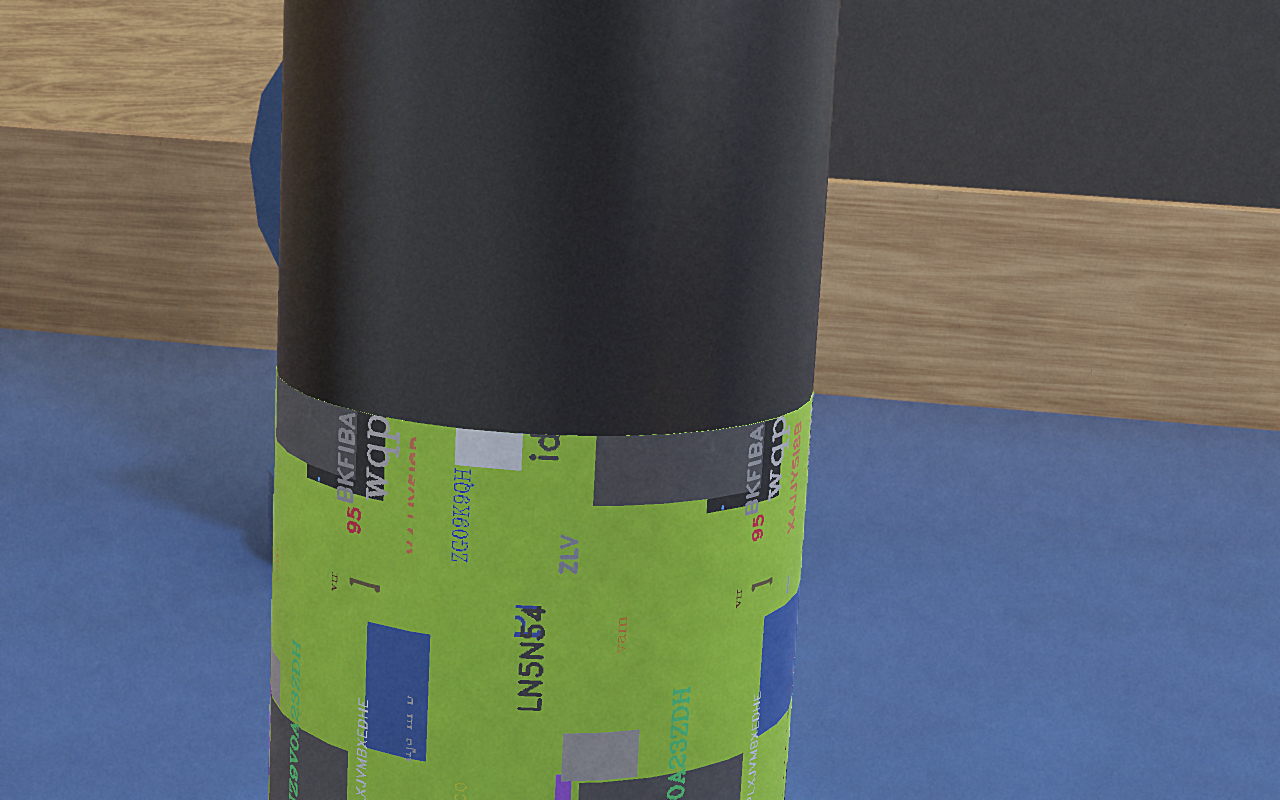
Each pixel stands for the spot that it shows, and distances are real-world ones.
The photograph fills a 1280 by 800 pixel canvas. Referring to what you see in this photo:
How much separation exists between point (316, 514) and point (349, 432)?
0.016 metres

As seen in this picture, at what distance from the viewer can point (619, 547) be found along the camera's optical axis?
33.0 cm

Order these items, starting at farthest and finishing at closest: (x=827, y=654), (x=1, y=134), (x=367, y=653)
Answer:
(x=1, y=134) → (x=827, y=654) → (x=367, y=653)

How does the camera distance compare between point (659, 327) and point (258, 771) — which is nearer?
point (659, 327)

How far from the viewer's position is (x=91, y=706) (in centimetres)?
64.1

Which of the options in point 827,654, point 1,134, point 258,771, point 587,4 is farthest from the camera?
point 1,134

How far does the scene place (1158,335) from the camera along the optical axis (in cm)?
109.9

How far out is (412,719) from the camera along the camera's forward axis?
33.7 cm

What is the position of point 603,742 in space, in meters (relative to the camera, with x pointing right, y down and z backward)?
(-0.006, 0.052, -0.336)

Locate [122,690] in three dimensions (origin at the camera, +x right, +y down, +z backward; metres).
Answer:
(-0.152, 0.085, -0.655)

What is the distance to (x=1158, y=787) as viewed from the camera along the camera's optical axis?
623mm

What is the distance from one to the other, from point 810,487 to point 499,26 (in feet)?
2.093

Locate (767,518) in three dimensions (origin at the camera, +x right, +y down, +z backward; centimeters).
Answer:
(2.0, 1.8, -34.7)

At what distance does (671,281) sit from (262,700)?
36.4 cm

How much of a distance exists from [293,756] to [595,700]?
0.055 m

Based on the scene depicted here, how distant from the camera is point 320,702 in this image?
348mm

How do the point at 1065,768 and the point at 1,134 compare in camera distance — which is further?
the point at 1,134

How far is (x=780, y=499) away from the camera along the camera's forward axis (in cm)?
35.0

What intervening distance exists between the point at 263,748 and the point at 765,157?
0.338 metres

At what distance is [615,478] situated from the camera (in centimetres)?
32.8

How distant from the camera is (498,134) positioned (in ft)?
1.037

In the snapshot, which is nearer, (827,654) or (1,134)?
(827,654)

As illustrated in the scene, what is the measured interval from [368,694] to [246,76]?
474.3 centimetres
